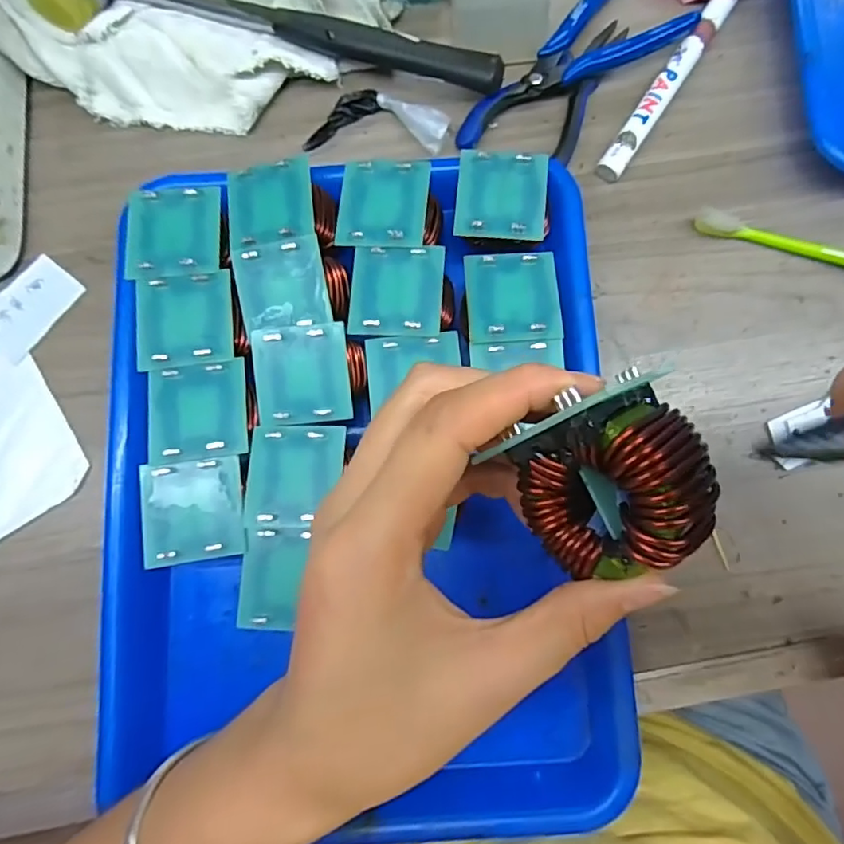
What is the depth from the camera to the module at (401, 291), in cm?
28.3
